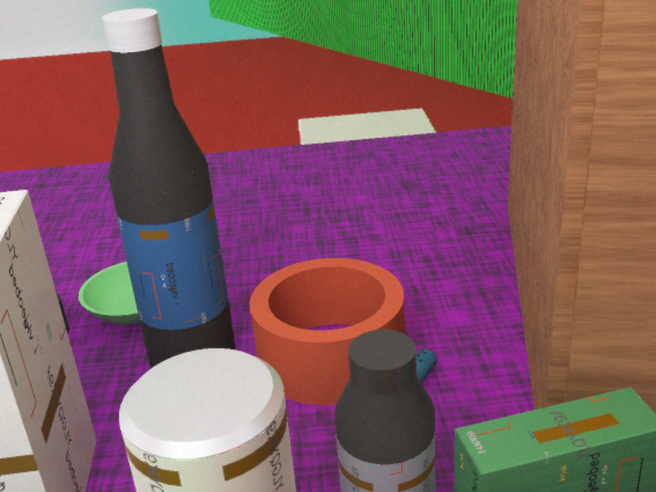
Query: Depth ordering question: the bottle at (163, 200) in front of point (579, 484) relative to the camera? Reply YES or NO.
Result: NO
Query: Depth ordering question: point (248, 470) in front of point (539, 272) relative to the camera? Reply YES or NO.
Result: YES
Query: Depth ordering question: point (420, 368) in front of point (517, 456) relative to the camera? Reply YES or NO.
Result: NO
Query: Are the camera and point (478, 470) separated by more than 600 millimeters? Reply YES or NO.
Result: NO
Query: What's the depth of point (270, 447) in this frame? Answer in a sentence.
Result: That's 307 millimeters.
